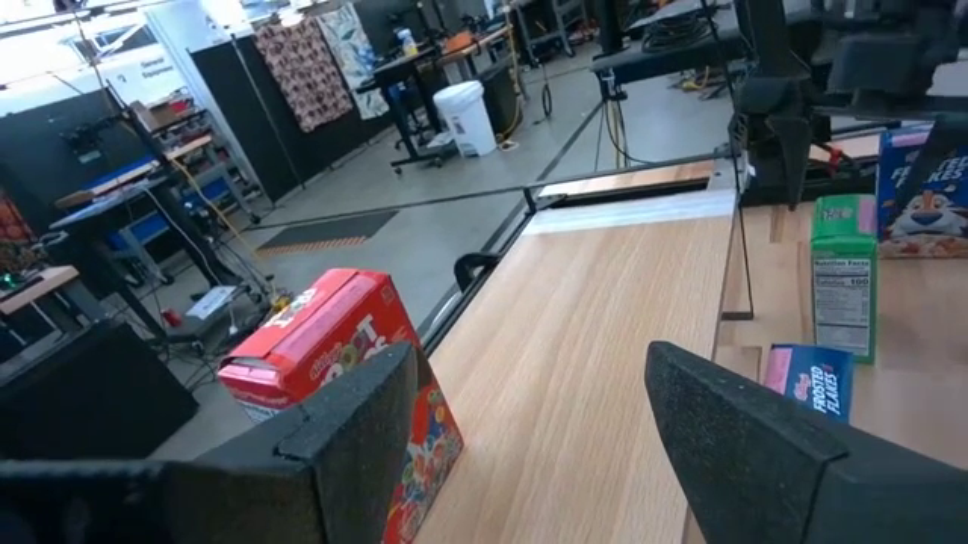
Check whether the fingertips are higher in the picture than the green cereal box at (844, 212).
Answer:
nope
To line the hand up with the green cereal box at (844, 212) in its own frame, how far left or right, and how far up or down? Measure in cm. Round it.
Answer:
right: 27, then down: 3
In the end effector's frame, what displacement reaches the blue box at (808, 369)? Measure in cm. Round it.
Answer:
right: 17, then down: 9, then forward: 14
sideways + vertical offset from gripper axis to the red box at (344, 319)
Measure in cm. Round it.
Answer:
left: 7, then down: 3
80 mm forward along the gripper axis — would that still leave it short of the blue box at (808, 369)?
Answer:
yep
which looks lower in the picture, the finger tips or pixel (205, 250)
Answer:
the finger tips
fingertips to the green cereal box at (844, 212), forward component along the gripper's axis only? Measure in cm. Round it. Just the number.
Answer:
28
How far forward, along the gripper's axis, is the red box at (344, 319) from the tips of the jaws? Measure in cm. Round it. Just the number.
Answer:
9
